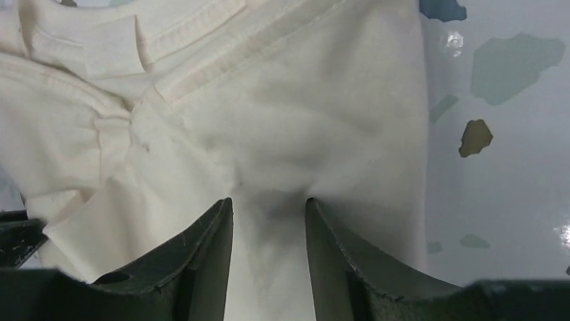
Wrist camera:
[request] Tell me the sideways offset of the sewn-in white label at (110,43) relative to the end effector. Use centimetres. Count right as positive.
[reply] -7.6
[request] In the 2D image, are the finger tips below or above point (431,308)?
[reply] Above.
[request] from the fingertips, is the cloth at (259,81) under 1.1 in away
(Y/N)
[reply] N.
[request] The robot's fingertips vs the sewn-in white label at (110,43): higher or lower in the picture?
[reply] Lower.
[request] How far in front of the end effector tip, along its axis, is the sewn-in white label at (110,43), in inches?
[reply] 3.0
